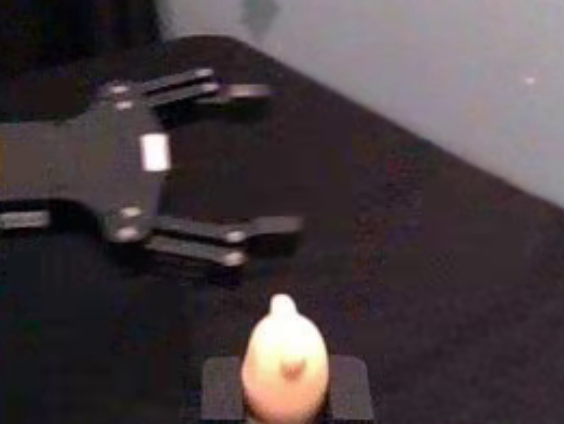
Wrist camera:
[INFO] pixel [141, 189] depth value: 13.3 inches.
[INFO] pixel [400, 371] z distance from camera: 17.0 inches.
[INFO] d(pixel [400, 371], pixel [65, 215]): 7.3 inches.
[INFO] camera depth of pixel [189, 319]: 18.5 inches.
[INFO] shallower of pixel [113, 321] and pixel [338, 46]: Pixel [113, 321].
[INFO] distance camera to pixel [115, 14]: 37.6 inches.
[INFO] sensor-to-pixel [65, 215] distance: 13.4 inches.
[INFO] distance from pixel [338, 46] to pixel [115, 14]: 13.8 inches.
